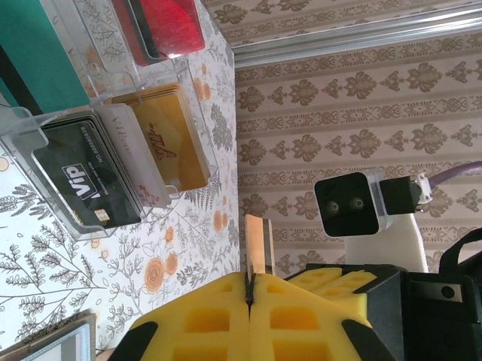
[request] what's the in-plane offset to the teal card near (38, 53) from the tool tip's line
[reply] Jog 125 mm to the left and 65 mm up.
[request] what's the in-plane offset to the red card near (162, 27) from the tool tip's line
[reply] Jog 62 mm to the left and 80 mm up.
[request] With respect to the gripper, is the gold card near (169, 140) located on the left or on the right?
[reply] Left.
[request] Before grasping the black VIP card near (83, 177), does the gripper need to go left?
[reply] yes
